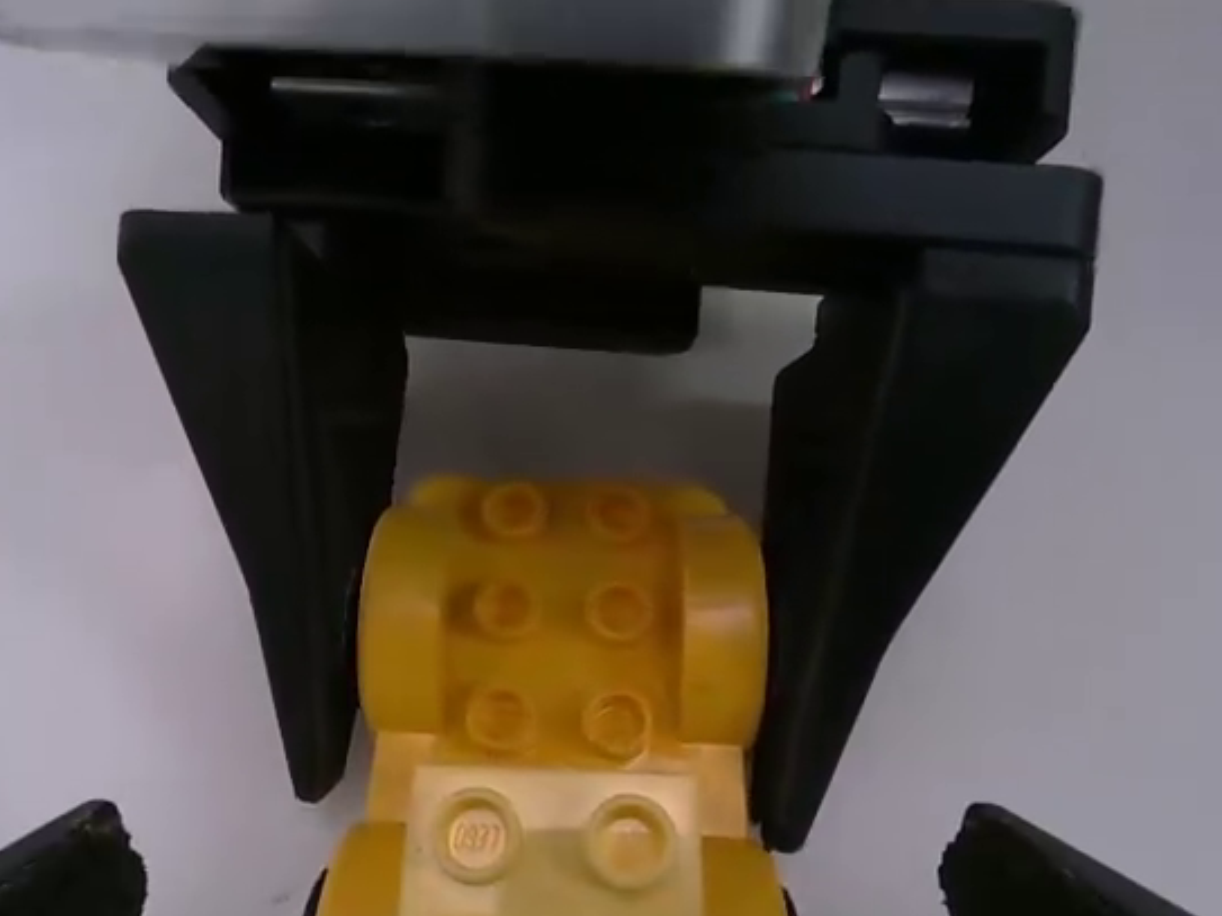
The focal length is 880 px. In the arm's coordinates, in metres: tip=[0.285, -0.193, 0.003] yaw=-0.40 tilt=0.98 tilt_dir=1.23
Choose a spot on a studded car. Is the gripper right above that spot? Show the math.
Studded car: pixel (554, 845)
Where the gripper would land: (537, 854)
Offset right in the image ≈ 0.002 m
Offset up in the image ≈ 0.001 m
Image right, in the arm's axes = (cos(yaw), sin(yaw)) = (cos(-0.40), sin(-0.40)) = (0.921, -0.389)
Image up, in the arm's axes = (-sin(yaw), cos(yaw)) = (0.389, 0.921)
Move = offset right × image right + offset up × image up = 0.002 × (0.921, -0.389) + 0.001 × (0.389, 0.921) = (0.002, 0.000) m
Goal = tip + move = (0.285, -0.193) + (0.002, 0.000) = (0.287, -0.193) m
Length of the move = √(0.002² + 0.000²) = 0.002 m
Lined up (within 0.02 m)? 0.002 < 0.02, so yes
